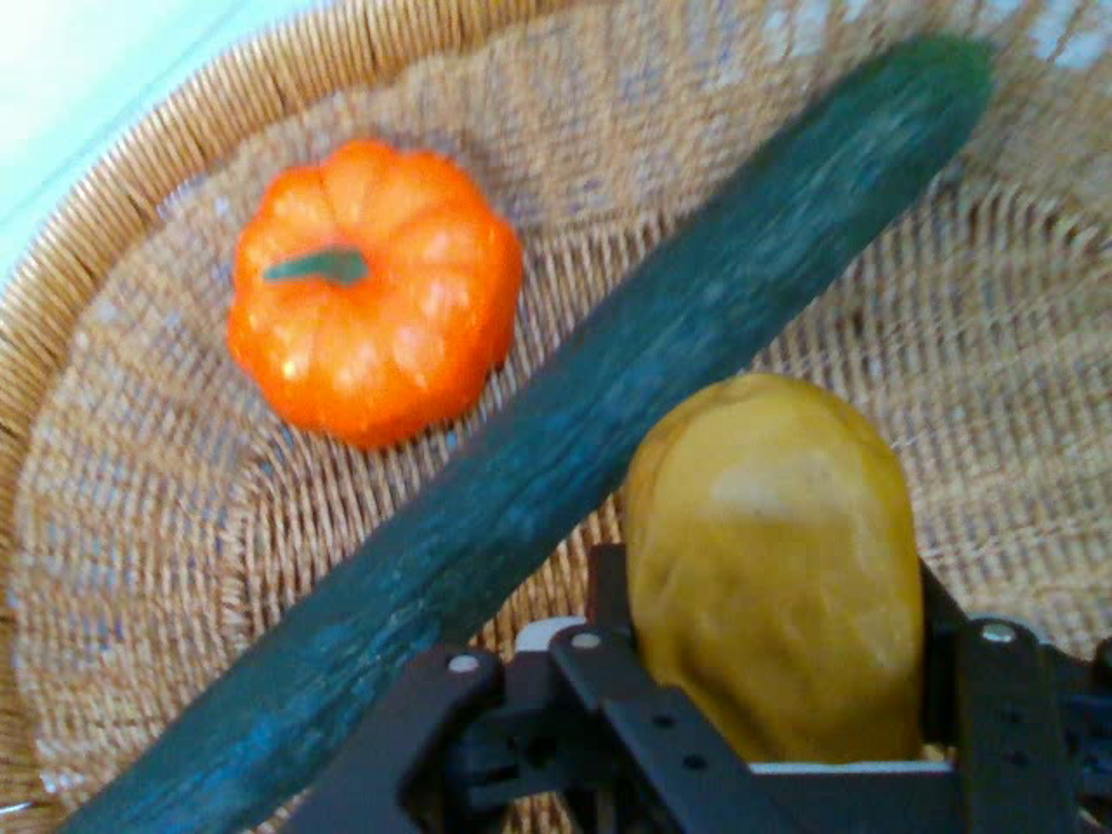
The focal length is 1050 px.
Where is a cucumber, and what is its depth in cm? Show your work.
Position in the image: (574, 471)
Endpoints: (497, 415), (590, 511)
Apparent size = sqrt((590 - 497)**2 + (511 - 415)**2) = 134 px
Actual size ~ 3.3 cm
Distance = focal length * actual size / apparent size = 1050 * 3.3 / 134 = 25.9 cm
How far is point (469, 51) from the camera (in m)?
0.308
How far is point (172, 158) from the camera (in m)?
0.295
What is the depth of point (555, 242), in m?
0.323
